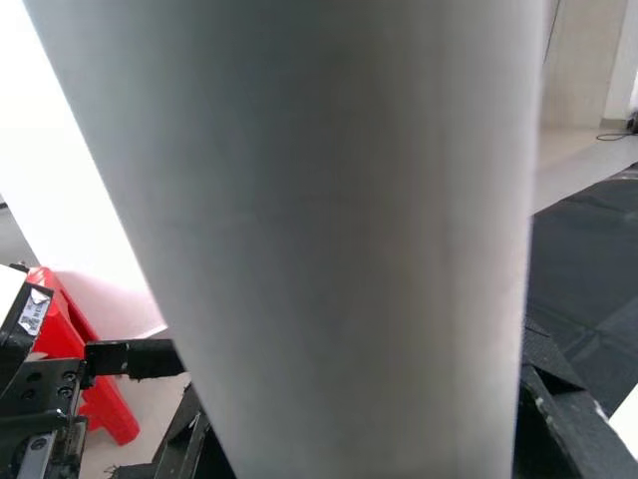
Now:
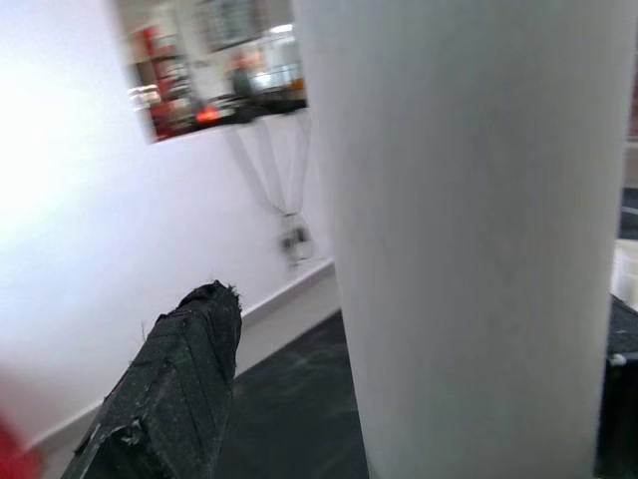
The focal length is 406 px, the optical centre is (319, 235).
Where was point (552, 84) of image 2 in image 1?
out of view
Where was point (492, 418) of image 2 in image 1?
out of view
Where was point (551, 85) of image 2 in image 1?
out of view
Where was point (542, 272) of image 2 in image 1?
out of view
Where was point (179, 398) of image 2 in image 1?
on the gripper
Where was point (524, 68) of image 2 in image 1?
out of view
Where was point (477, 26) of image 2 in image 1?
out of view
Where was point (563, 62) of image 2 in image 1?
out of view
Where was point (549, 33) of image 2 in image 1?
out of view
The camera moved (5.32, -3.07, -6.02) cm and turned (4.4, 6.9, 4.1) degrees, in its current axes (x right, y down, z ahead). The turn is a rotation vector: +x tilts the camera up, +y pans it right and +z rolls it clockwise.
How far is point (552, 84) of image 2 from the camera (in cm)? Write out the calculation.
Same point in image 1: out of view, so can't triangulate
Estimated depth ≈ 6.3 cm
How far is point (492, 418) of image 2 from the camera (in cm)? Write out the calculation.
Same point in image 1: out of view, so can't triangulate
Estimated depth ≈ 5.7 cm
